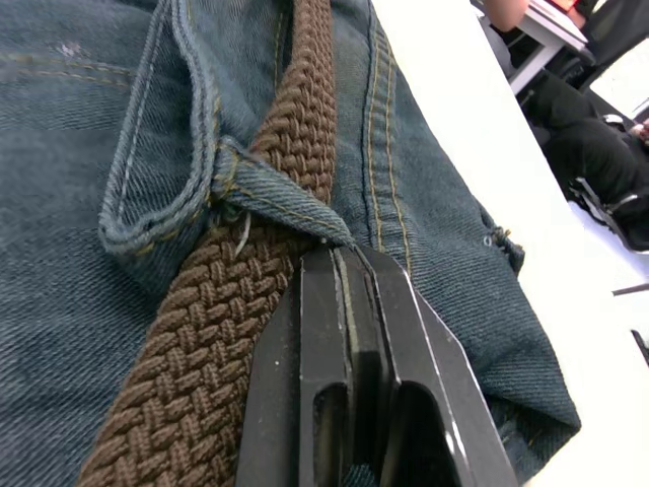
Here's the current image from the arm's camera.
Of the pair the surface at <372, 146> and the surface at <128, 266>, the one farther out is the surface at <372, 146>.
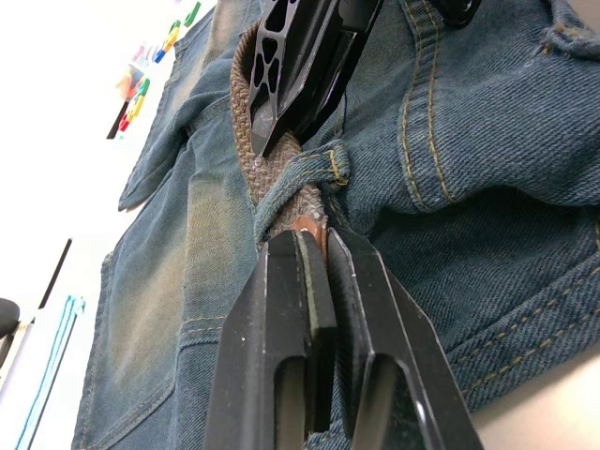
Of the pair the surface at <46, 277> and the surface at <419, 174>, the one farther out is the surface at <46, 277>.
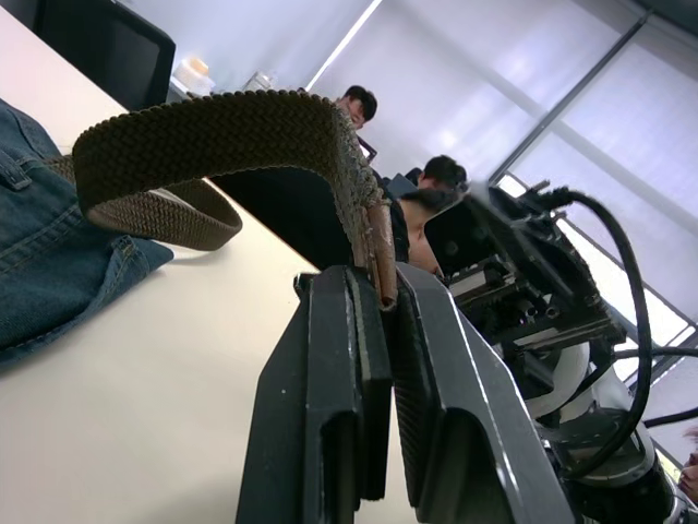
Of the pair the surface at <119, 309> and the surface at <298, 100>, the one farther out is the surface at <119, 309>.
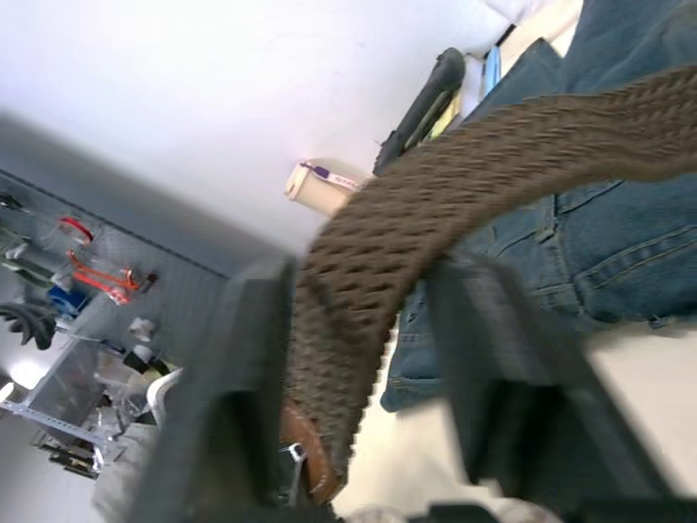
Of the pair the surface at <185, 387> and the surface at <182, 125>, the one farther out is the surface at <182, 125>.
